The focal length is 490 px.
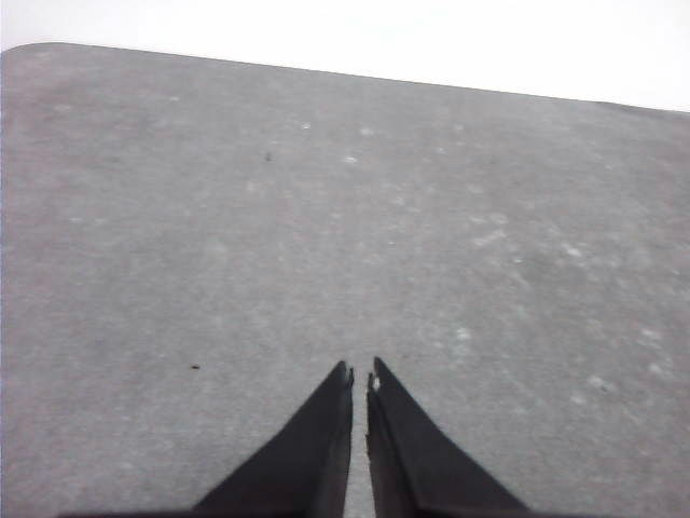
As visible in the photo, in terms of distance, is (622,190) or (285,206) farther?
(622,190)

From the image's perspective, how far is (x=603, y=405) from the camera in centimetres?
26.5

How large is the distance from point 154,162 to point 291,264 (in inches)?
7.04

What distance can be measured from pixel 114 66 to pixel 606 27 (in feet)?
2.08

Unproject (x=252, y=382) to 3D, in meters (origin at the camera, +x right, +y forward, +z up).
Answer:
(-0.054, 0.249, -0.063)

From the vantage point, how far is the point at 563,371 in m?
0.28

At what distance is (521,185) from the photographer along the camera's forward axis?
47.1 cm

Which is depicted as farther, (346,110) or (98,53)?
(98,53)

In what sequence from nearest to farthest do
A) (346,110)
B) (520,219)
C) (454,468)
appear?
(454,468)
(520,219)
(346,110)

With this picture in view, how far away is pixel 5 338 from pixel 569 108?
2.245 ft

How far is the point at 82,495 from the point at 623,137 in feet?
2.13

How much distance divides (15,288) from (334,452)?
27.7 cm

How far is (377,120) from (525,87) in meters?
0.27

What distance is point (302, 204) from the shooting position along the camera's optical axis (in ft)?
1.30

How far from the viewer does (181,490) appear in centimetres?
20.2

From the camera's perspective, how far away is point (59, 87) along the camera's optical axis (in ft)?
1.73

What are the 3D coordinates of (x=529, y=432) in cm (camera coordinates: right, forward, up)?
(8.5, 24.6, -8.7)

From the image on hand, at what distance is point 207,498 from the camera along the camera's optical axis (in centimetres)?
7.1

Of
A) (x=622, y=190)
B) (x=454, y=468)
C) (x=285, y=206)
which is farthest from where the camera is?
(x=622, y=190)

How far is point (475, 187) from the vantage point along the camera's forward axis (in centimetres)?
45.6

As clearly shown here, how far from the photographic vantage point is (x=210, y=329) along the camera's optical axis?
27.5 cm

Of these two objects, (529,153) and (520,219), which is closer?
(520,219)

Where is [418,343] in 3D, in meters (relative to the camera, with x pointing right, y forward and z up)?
(0.035, 0.286, -0.050)
